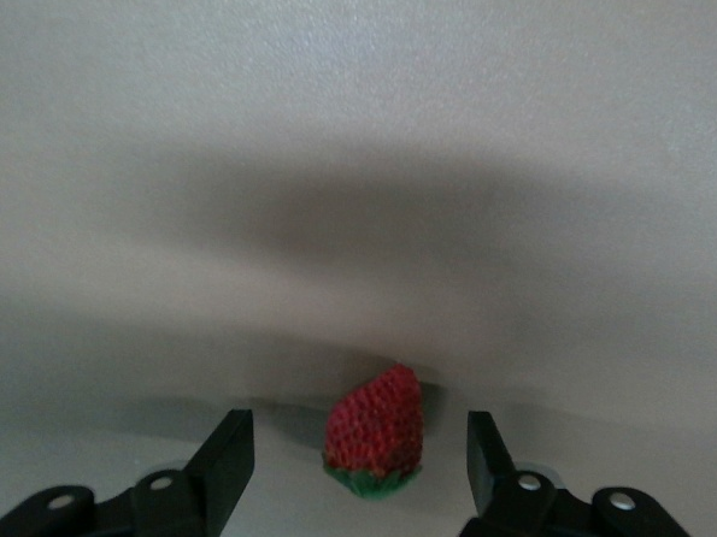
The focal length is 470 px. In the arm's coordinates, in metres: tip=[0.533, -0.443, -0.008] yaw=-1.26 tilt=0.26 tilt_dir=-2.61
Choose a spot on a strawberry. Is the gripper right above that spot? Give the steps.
Strawberry: at (374, 443)
Going straight down, the gripper lands at: (360, 429)
Error right in the image ~ 0.005 m
Error up in the image ~ 0.018 m (measured in the arm's xy plane; from this camera angle, the point appears below the landing spot)
Image right, in the arm's axes = (cos(yaw), sin(yaw)) = (cos(-1.26), sin(-1.26)) = (0.306, -0.952)
Image up, in the arm's axes = (-sin(yaw), cos(yaw)) = (0.952, 0.306)
Move = error right * image right + error up * image up = 0.005 * (0.306, -0.952) + 0.018 * (0.952, 0.306) = (0.019, 0.001) m
New position = tip + move = (0.533, -0.443) + (0.019, 0.001) = (0.552, -0.442) m
Distance to move = sqrt(0.019**2 + 0.001**2) = 0.019 m
Lined up (within 0.02 m)? 0.019 < 0.02, so yes
